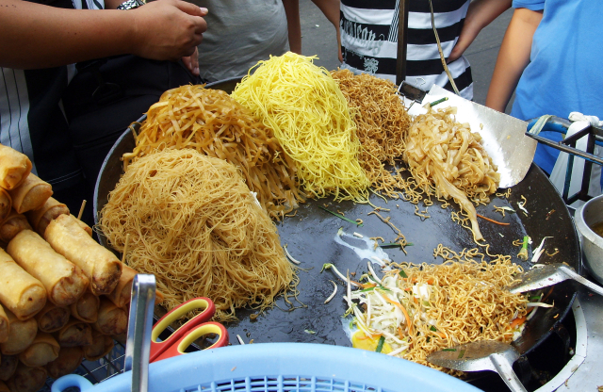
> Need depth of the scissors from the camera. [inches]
24.2 inches
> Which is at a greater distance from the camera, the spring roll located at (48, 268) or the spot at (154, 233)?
The spot at (154, 233)
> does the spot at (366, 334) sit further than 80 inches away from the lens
No
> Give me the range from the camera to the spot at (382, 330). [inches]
32.0 inches
